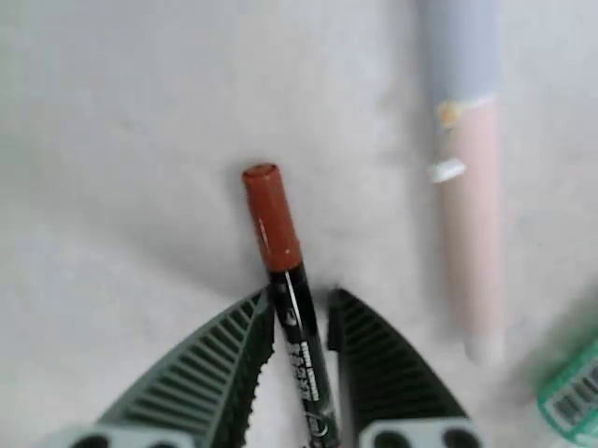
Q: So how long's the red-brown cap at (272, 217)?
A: 3.3 centimetres
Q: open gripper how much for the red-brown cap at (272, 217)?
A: 1.1 centimetres
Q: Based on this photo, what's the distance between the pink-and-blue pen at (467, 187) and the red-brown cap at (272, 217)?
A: 5.5 centimetres
